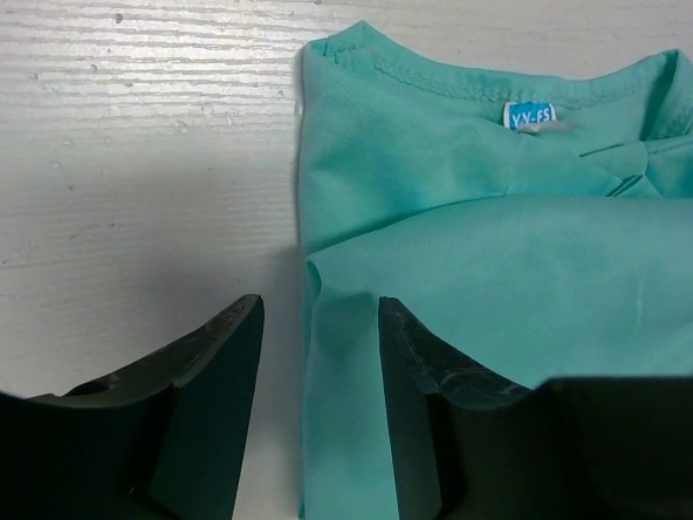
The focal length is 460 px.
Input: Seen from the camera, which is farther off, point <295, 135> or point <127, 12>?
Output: Point <295, 135>, it's more distant.
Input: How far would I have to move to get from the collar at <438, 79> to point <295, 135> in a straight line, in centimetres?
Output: They're about 6.6 cm apart.
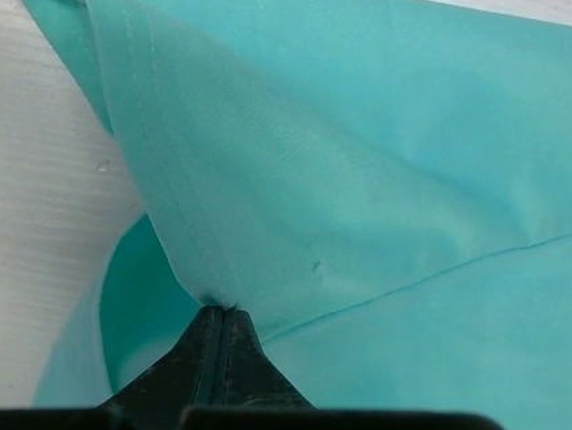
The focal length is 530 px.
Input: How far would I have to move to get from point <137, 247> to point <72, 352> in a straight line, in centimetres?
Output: They're about 5.5 cm apart.
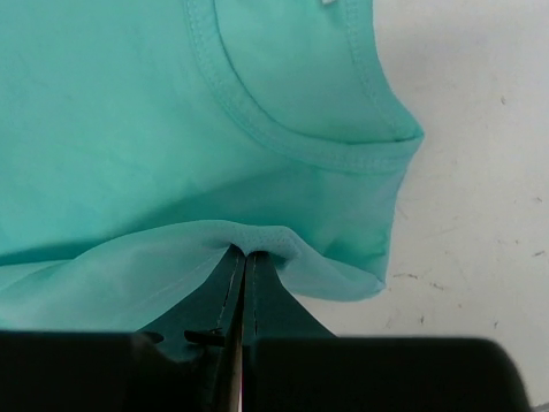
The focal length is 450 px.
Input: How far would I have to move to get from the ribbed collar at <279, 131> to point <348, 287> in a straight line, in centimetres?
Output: They're about 10.1 cm apart.
